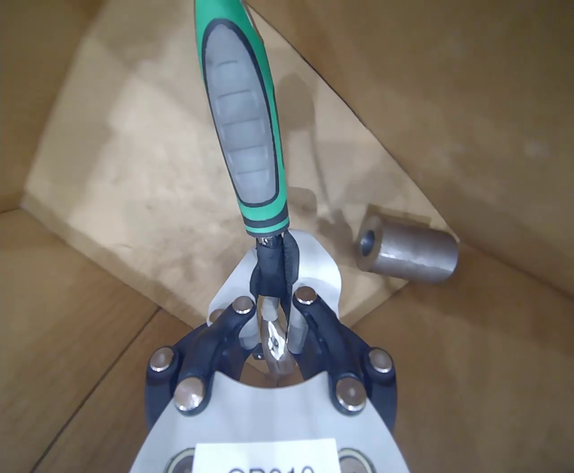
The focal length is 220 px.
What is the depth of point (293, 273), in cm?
9.8
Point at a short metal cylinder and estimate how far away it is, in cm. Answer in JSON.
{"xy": [409, 256], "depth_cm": 13.3}
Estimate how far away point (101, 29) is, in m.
0.126
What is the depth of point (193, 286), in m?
0.188
